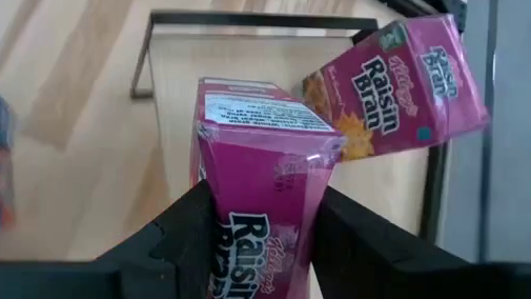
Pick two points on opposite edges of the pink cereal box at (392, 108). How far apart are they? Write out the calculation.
Physical span ≈ 7.1 cm
Endpoints: (367, 38), (407, 148)
Span in the image = √((407 - 367)² + (148 - 38)²) = 117 px
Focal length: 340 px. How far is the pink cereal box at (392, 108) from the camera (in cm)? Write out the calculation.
Distance from the camera = focal length × physical span / span in the image = 340 × 7.1 / 117 = 20.6 cm
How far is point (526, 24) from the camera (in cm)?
204.8
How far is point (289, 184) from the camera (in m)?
0.09
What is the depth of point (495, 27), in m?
1.94
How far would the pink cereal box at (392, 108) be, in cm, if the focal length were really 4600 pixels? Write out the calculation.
Distance from the camera = focal length × physical span / span in the image = 4600 × 7.1 / 117 = 279.1 cm
